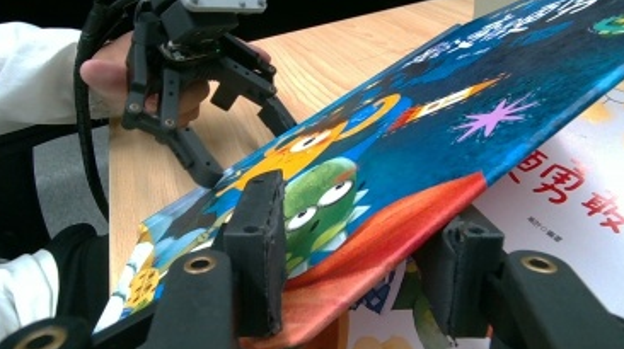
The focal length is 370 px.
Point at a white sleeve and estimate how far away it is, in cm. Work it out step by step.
Pixel: (12, 57)
Endpoints: (17, 22), (17, 128)
Size in the image = 128 - 22 = 106 px
Physical size ~ 9.3 cm
Depth = focal length * physical size / size in the image = 370 * 9.3 / 106 = 32.5 cm
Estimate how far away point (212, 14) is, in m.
0.237
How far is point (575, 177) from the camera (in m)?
0.269
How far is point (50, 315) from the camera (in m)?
0.278
